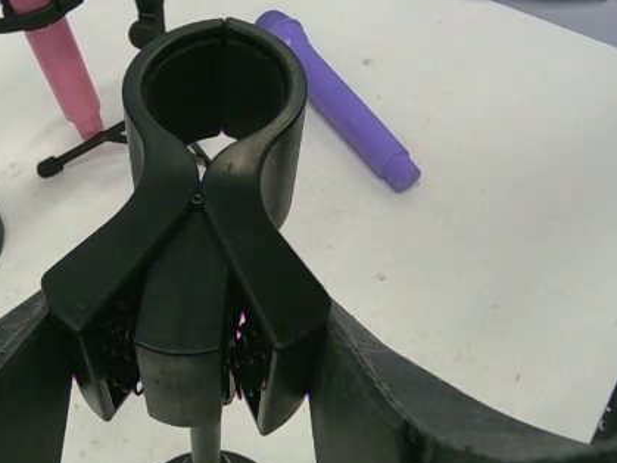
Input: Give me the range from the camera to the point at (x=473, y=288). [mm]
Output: approximately 520 mm
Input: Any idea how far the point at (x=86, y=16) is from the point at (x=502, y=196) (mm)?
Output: approximately 476 mm
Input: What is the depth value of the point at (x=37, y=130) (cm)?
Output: approximately 57.3 cm
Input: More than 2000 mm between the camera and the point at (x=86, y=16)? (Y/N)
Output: N
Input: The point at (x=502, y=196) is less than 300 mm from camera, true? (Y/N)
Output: N
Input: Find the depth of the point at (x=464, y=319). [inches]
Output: approximately 19.8 in
